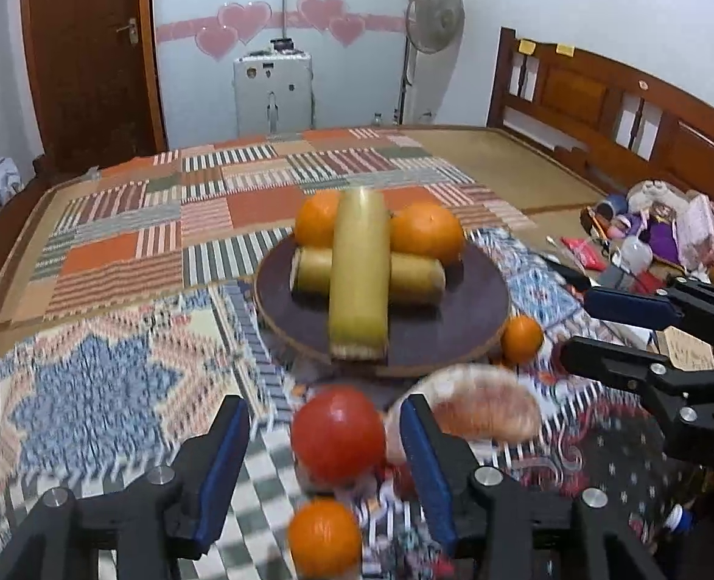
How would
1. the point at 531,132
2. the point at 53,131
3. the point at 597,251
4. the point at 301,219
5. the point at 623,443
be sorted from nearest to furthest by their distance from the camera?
the point at 623,443, the point at 301,219, the point at 597,251, the point at 531,132, the point at 53,131

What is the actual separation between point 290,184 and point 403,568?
881 mm

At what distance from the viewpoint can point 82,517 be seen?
0.054 m

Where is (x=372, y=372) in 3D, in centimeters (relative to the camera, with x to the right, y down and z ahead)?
(0.9, 4.8, 21.3)

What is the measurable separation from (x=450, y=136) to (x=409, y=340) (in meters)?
1.342

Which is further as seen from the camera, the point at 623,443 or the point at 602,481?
the point at 623,443

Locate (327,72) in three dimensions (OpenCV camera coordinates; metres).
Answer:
(-0.148, -1.261, 1.897)

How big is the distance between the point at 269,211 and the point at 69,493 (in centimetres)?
77.7

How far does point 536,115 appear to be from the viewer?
136.1cm

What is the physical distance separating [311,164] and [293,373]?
0.885 meters

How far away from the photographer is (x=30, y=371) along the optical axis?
0.212 metres

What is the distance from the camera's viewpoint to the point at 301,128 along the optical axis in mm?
1686

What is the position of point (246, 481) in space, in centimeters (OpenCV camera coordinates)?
(-5.8, 10.3, 17.7)

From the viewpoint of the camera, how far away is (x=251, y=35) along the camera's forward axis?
5.268 feet

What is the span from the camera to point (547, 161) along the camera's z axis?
1.324 meters

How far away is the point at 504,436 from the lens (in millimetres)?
199

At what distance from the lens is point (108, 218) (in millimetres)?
761

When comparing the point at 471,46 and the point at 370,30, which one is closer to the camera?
the point at 471,46

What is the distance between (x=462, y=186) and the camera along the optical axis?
3.197 feet

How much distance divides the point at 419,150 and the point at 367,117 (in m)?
1.160

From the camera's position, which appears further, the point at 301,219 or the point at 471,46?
the point at 471,46

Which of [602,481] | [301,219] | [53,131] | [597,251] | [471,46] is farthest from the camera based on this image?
[53,131]

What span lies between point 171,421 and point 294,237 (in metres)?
0.187
